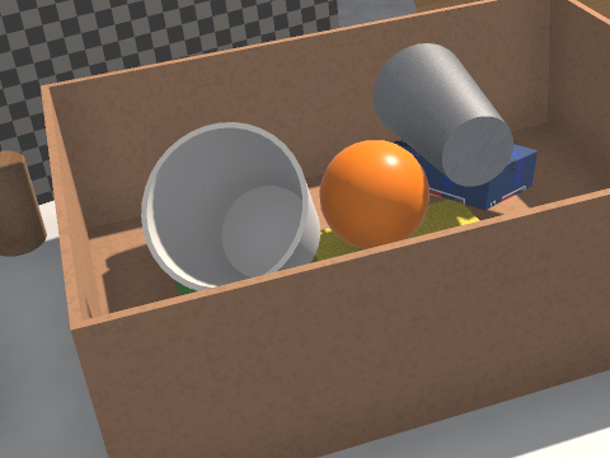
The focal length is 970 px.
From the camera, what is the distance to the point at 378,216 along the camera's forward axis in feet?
1.895

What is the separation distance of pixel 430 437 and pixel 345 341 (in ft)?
0.271

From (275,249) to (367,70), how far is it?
0.765 ft

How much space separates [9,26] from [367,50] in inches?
18.03

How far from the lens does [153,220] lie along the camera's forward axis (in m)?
0.510

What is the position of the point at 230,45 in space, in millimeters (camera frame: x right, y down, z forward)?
(-87, -216, 1146)

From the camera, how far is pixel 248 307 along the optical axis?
46.1 cm

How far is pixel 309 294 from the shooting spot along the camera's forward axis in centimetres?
46.7

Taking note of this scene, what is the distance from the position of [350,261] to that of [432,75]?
20.7cm

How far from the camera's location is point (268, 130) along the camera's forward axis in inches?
29.47

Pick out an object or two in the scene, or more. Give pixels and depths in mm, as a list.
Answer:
- cup [442,115]: 595 mm
- cylinder [6,202]: 707 mm

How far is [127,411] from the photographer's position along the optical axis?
472 millimetres

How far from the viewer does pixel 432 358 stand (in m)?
0.509

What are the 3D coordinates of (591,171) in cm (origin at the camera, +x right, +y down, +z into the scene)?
(22.2, -4.5, 74.0)

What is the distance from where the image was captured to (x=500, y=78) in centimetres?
78.1

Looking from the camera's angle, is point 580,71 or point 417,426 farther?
point 580,71
